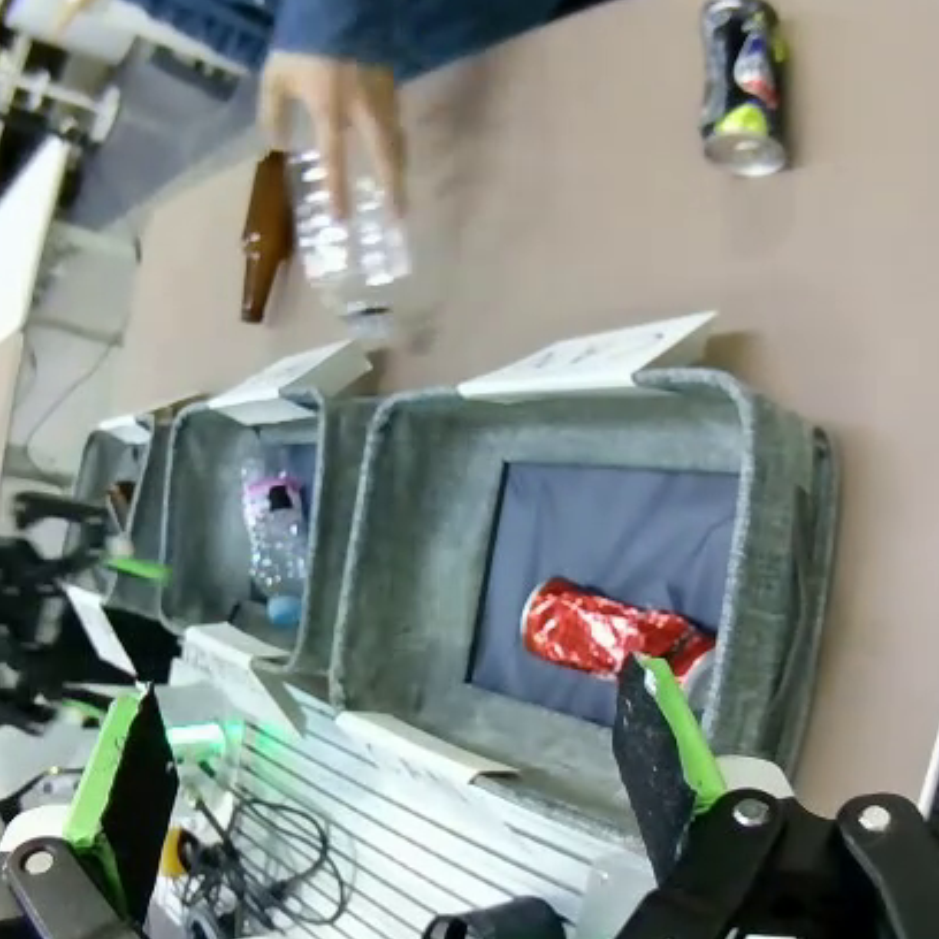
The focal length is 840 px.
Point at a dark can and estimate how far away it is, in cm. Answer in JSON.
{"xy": [742, 127], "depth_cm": 40.8}
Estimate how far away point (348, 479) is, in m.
0.622
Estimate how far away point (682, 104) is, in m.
0.498
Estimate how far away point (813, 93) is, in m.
0.417
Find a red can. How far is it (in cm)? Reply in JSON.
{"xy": [578, 629], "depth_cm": 46.3}
